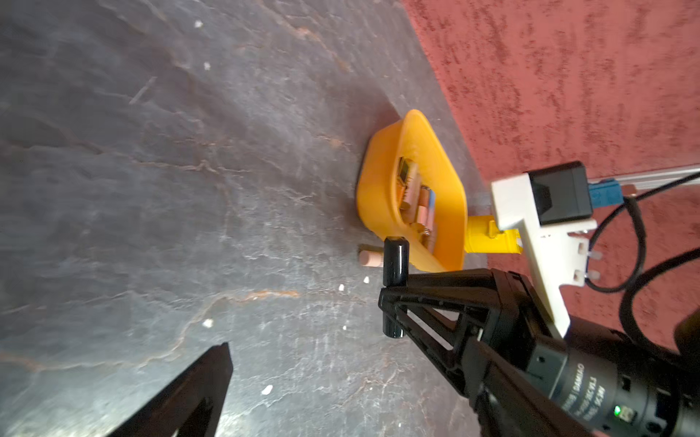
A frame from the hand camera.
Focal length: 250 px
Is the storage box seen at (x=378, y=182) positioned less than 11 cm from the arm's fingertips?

Nope.

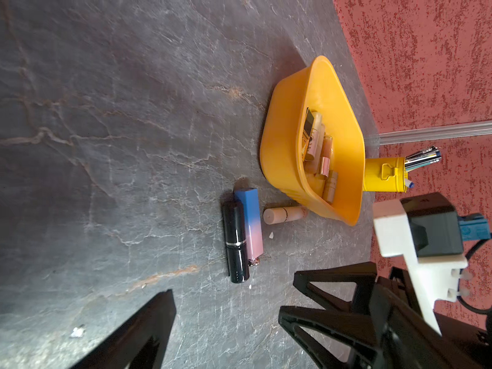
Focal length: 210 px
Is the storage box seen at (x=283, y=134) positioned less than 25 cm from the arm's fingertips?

Yep.

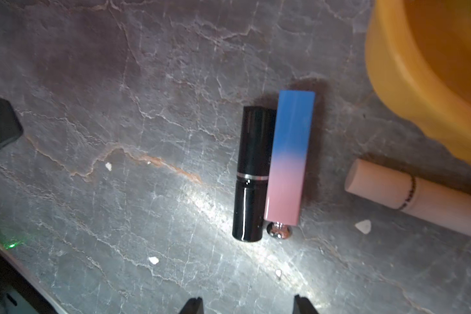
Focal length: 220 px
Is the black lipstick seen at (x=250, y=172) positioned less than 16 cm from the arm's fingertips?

Yep.

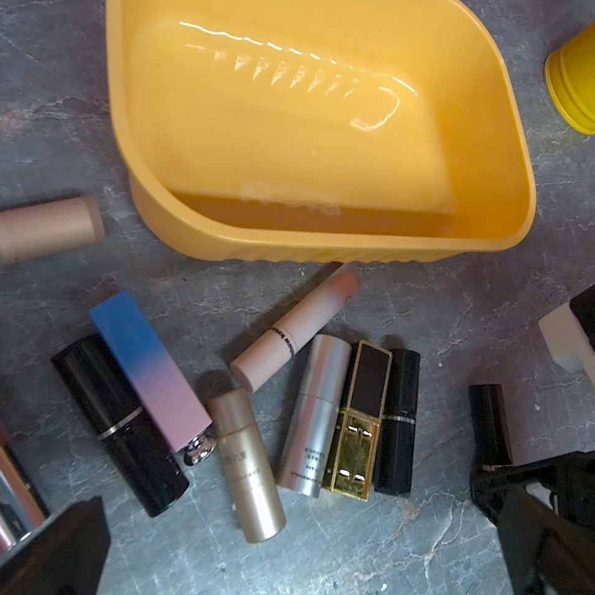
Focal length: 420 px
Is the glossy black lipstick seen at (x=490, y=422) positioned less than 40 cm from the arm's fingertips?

Yep.

